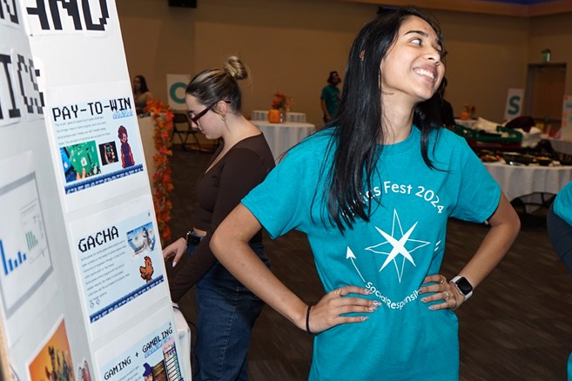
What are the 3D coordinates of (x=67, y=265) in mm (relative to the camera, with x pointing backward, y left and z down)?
(-1293, 358, 124)

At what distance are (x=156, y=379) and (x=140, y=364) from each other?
93 mm

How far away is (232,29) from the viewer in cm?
1635

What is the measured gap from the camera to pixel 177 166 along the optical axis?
1265 cm

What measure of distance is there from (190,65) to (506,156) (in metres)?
8.86

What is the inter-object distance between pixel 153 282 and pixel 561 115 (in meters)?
16.8

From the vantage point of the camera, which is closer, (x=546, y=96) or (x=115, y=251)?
(x=115, y=251)

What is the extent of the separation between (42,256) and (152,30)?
1547 centimetres

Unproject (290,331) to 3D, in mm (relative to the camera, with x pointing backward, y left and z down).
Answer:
(-4861, -31, 900)

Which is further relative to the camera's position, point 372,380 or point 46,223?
point 372,380

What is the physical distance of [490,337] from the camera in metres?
4.91

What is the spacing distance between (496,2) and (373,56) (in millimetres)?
16926

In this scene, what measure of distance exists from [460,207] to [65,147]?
1.03 meters

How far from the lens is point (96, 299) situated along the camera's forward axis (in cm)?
151

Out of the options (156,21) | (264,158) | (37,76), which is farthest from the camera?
(156,21)

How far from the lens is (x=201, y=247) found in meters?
2.51

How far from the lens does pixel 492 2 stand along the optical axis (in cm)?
1750

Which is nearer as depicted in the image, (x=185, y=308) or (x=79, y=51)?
(x=79, y=51)

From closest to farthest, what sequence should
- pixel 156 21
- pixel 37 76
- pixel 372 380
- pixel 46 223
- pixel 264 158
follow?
pixel 46 223 < pixel 37 76 < pixel 372 380 < pixel 264 158 < pixel 156 21

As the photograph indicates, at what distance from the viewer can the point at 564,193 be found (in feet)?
5.69

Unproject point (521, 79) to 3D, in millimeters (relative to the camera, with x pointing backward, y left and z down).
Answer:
(-18023, -5725, -2699)

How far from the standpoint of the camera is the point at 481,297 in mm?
5848

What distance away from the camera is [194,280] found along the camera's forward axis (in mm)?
2514
